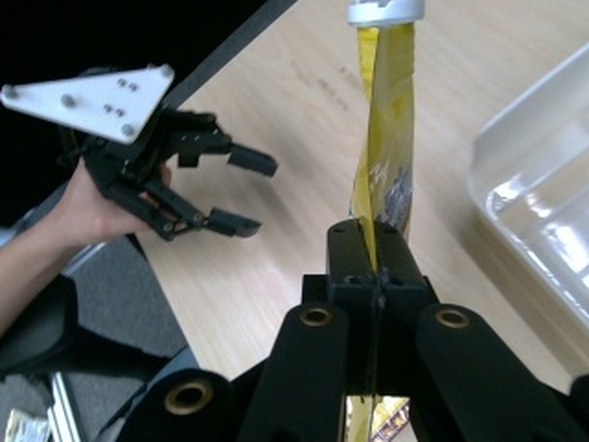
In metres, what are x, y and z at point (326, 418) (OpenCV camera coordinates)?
(0.004, 0.025, 0.049)

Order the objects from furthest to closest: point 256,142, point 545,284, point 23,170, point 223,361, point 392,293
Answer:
1. point 23,170
2. point 256,142
3. point 223,361
4. point 545,284
5. point 392,293

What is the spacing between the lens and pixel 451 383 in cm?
5.5

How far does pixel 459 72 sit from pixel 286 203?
0.20 meters

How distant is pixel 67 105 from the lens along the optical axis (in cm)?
24.5

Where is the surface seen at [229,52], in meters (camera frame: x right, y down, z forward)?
(-0.205, -0.533, 1.279)

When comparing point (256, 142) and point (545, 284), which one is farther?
point (256, 142)

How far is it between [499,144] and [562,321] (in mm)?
136

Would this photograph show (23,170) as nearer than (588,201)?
No

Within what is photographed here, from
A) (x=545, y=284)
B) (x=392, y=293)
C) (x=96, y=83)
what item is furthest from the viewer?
(x=545, y=284)

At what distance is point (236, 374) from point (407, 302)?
32.4 centimetres

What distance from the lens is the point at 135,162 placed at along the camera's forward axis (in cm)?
29.8

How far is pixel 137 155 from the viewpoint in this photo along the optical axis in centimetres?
29.5

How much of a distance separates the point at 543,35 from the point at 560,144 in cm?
10.5

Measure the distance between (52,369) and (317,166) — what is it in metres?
0.44

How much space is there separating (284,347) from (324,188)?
32.3cm

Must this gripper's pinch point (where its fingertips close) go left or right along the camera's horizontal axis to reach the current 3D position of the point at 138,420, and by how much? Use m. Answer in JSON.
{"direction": "left", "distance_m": 0.036}

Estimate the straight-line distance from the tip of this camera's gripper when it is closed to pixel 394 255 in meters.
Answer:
0.02

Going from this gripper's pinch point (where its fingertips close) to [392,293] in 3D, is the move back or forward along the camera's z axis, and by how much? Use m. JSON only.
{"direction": "back", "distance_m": 0.035}

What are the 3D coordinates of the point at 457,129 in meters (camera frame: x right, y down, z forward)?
(0.144, -0.080, 0.344)

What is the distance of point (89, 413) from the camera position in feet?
4.36

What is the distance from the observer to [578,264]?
0.28 metres

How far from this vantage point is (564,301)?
0.26m

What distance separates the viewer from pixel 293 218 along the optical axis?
0.39 meters

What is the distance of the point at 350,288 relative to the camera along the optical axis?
0.261 ft

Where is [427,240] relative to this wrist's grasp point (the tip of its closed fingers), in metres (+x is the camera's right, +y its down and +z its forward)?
(0.096, 0.008, 0.217)

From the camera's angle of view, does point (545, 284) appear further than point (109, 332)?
No
